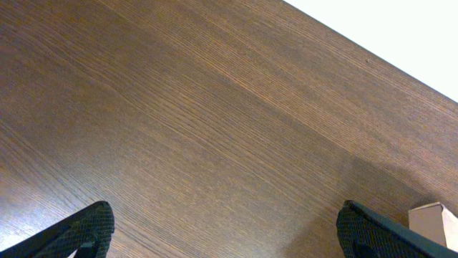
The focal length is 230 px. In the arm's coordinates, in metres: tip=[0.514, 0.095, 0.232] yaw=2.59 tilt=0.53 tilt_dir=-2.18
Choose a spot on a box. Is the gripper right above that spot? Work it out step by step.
Box: at (433, 221)
Going straight down, the gripper lands at: (223, 164)
Offset right in the picture ~ 0.286 m
Offset up in the picture ~ -0.073 m
Picture right, in the arm's axes = (cos(yaw), sin(yaw)) = (cos(2.59), sin(2.59)) = (-0.852, 0.524)
Picture up, in the arm's axes = (-sin(yaw), cos(yaw)) = (-0.524, -0.852)
Move = offset right * picture right + offset up * picture up = 0.286 * (-0.852, 0.524) + (-0.073) * (-0.524, -0.852) = (-0.205, 0.212) m
New position = tip + move = (0.514, 0.095) + (-0.205, 0.212) = (0.309, 0.307) m
Distance to move = sqrt((-0.205)**2 + 0.212**2) = 0.295 m
Lined up (within 0.02 m)? 0.295 >= 0.02, so no
